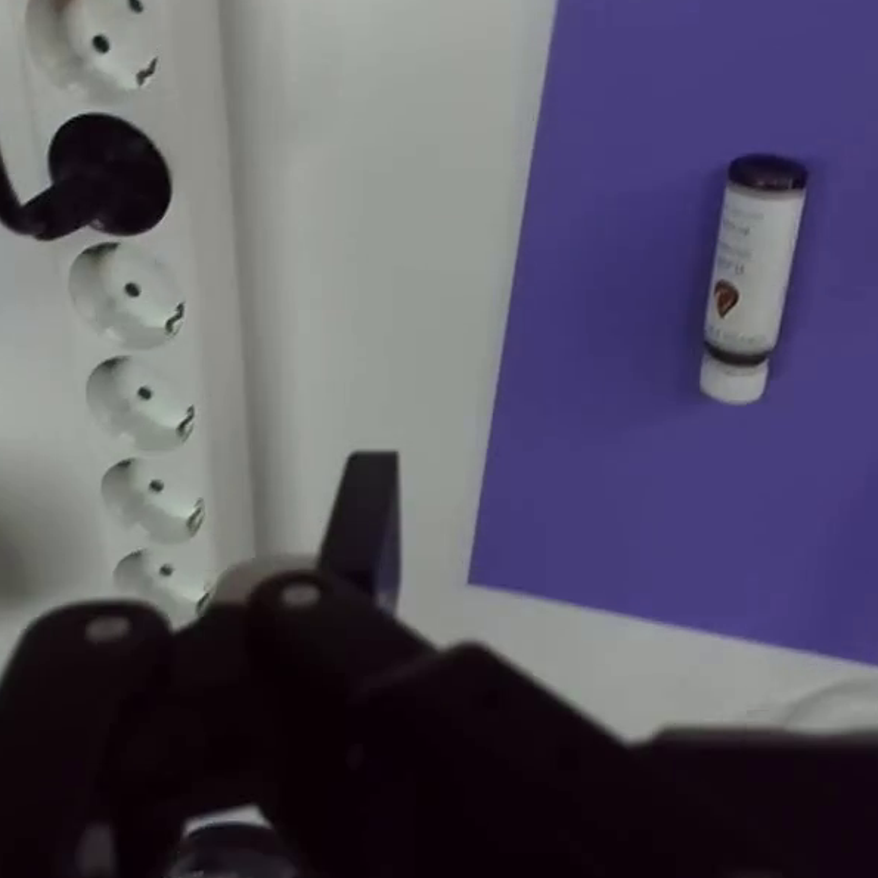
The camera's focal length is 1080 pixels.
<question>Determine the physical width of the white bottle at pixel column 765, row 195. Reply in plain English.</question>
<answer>The span of the white bottle at pixel column 765, row 195 from edge to edge is 24 mm.</answer>
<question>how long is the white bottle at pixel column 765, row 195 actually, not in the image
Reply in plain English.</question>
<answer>The estimated length of the white bottle at pixel column 765, row 195 is 82 mm.</answer>
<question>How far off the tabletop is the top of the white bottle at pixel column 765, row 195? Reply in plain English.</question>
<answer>Measured up from the tabletop, the highest point of the white bottle at pixel column 765, row 195 is at 27 mm.</answer>
